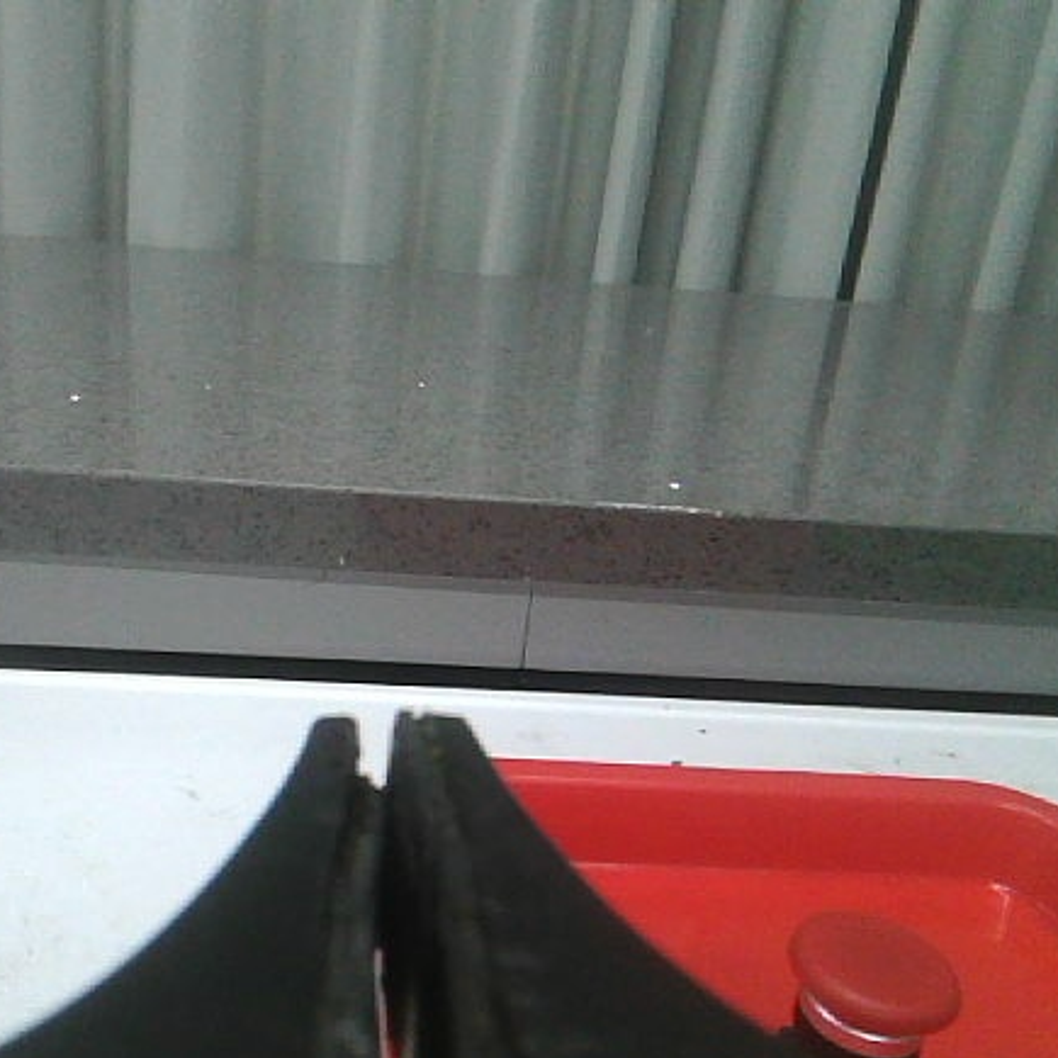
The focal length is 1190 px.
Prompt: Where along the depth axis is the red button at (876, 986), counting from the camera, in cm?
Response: about 27.4 cm

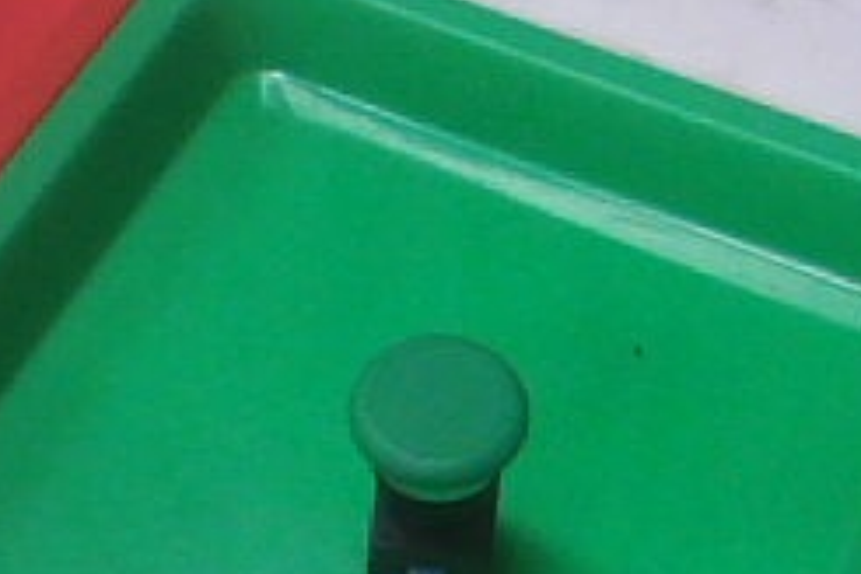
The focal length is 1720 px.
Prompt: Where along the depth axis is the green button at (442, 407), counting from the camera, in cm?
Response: about 35.9 cm

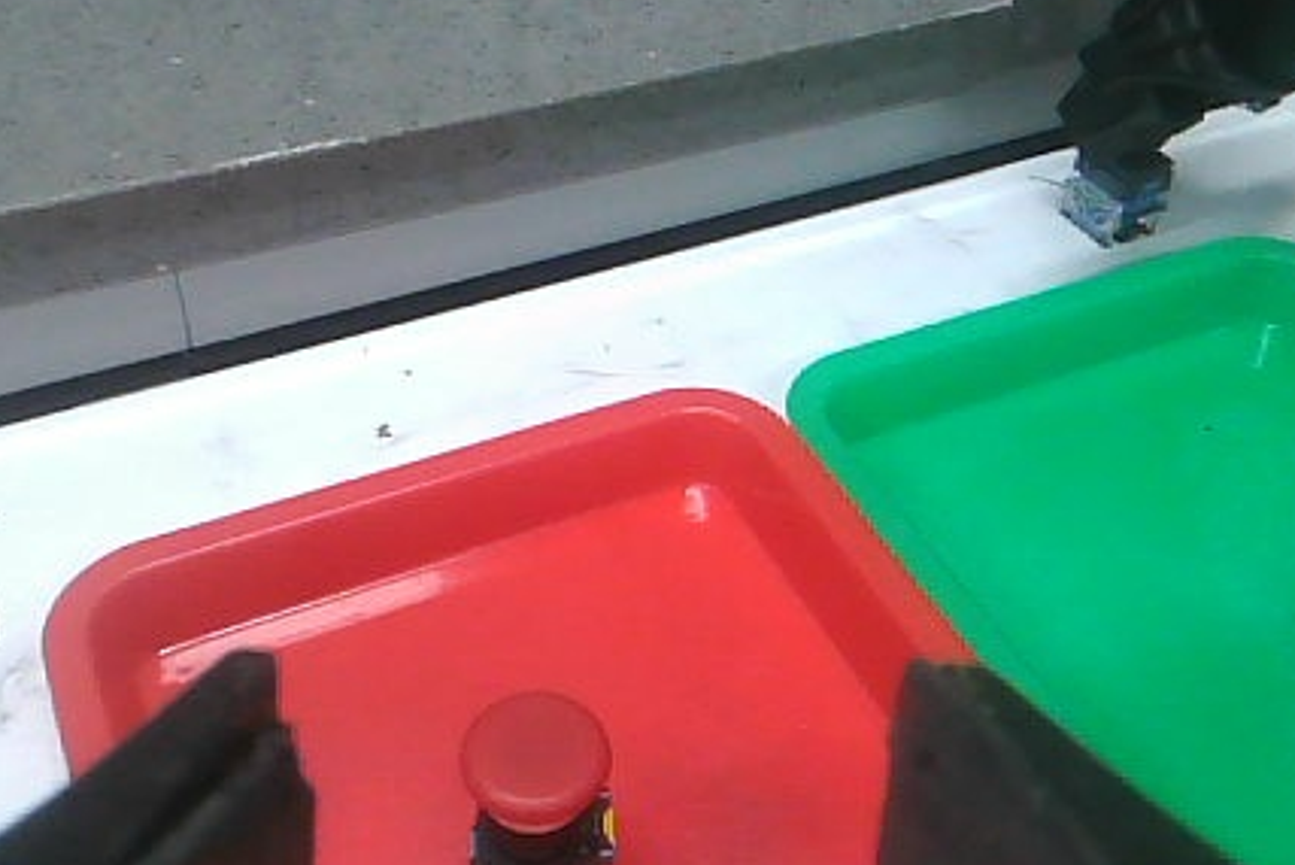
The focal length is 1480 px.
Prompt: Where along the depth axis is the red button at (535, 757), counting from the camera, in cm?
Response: about 37.5 cm

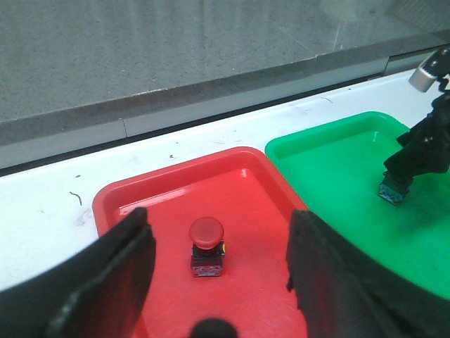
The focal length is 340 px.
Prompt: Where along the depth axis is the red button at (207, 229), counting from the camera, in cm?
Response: about 37.8 cm

